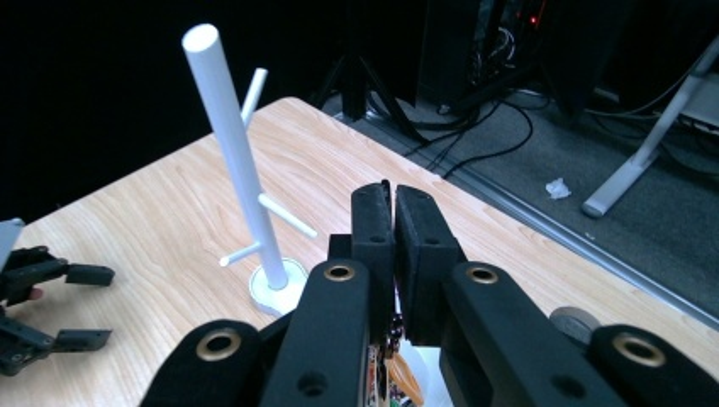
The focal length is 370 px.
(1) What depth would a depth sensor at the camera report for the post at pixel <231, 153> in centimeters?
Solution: 24.9 cm.
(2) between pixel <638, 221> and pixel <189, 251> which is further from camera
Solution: Pixel <638, 221>.
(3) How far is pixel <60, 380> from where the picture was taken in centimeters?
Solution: 33.1 cm.
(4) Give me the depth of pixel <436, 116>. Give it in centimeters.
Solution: 167.8 cm.
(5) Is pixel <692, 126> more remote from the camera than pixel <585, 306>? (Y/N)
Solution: Y.
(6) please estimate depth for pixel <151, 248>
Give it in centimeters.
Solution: 43.2 cm.
